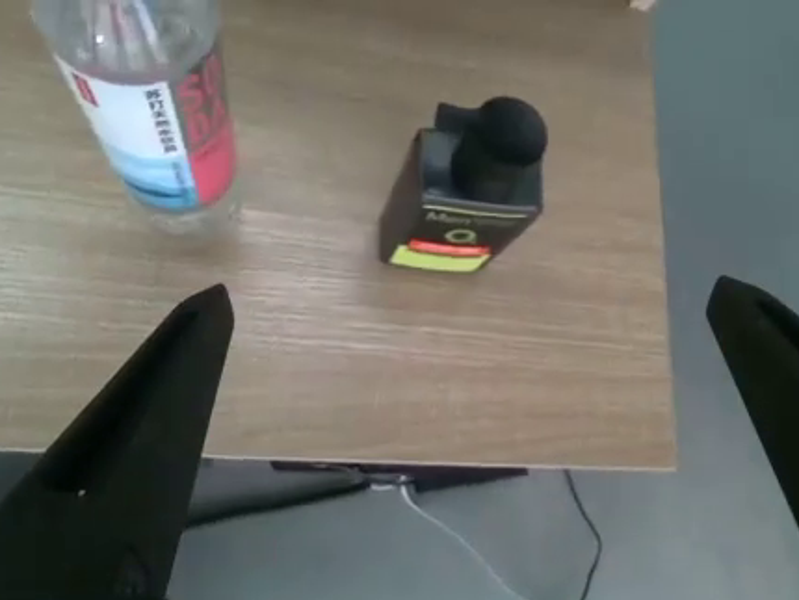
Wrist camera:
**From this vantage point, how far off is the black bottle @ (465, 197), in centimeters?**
28.0 centimeters.

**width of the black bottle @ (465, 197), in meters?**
0.072 meters.

